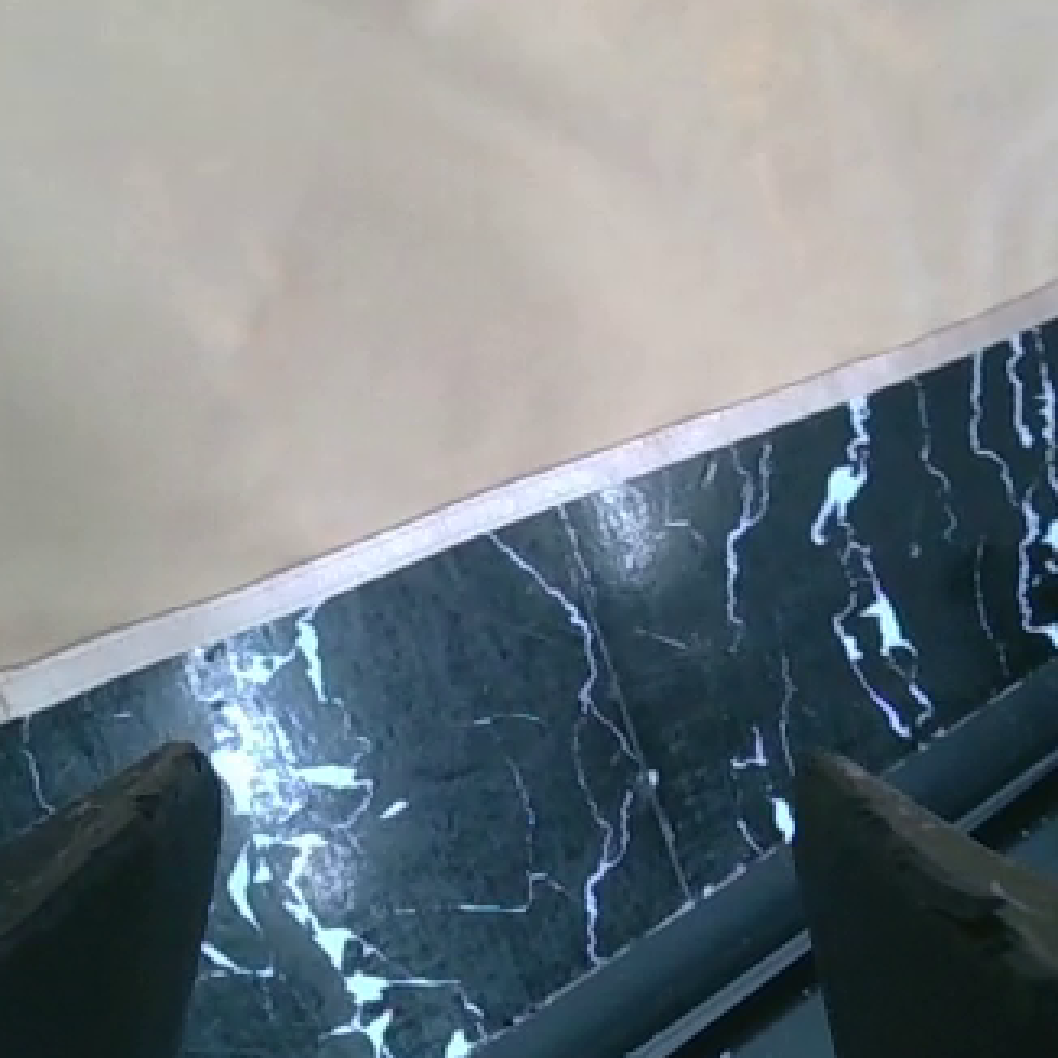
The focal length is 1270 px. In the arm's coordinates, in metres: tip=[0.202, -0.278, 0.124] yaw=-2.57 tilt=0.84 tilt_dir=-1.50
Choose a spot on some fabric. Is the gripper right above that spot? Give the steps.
Fabric: at (225, 219)
Where the gripper would land: (244, 636)
Offset right in the image ~ -0.003 m
Offset up in the image ~ 0.078 m
Image right, in the arm's axes = (cos(yaw), sin(yaw)) = (cos(-2.57), sin(-2.57)) = (-0.841, -0.541)
Image up, in the arm's axes = (-sin(yaw), cos(yaw)) = (0.541, -0.841)
Move = offset right * image right + offset up * image up = -0.003 * (-0.841, -0.541) + 0.078 * (0.541, -0.841) = (0.045, -0.064) m
Goal = tip + move = (0.202, -0.278) + (0.045, -0.064) = (0.247, -0.342) m
Distance to move = sqrt(0.045**2 + (-0.064)**2) = 0.078 m
Lined up (within 0.02 m)? 0.078 >= 0.02, so no
